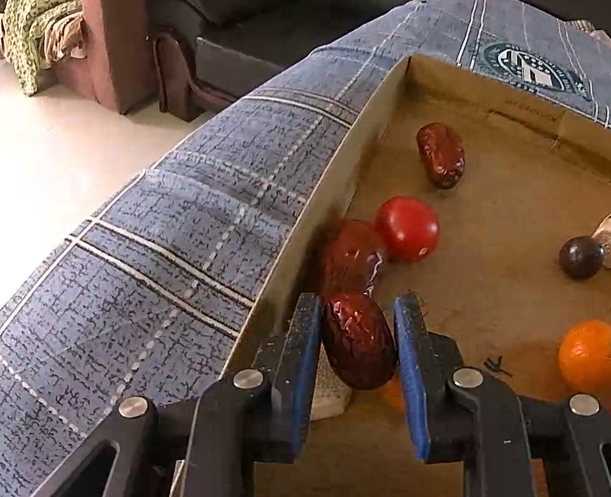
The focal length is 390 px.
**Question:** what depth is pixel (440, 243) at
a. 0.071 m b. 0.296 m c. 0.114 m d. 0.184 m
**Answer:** d

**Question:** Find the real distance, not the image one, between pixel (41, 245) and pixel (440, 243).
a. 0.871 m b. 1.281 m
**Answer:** b

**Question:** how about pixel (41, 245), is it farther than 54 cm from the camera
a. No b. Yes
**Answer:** b

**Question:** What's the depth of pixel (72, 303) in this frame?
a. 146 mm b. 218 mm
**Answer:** a

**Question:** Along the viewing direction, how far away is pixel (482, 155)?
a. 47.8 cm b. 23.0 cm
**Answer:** b

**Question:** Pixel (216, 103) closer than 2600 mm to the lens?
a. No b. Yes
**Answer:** b

